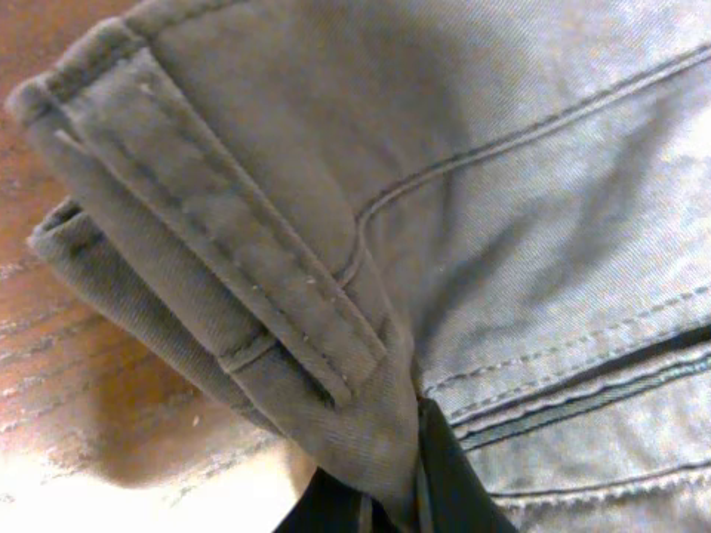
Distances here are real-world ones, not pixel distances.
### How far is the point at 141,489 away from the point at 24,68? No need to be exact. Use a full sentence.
The estimated distance from the point at 24,68 to the point at 141,489 is 0.09 m.

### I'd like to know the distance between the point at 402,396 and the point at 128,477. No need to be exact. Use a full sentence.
The distance of the point at 402,396 from the point at 128,477 is about 0.07 m.

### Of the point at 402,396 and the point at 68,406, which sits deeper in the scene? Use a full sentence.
When the point at 402,396 and the point at 68,406 are compared by camera distance, the farther is the point at 68,406.

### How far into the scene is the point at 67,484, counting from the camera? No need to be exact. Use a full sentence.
The point at 67,484 lies at roughly 0.11 m from the camera.

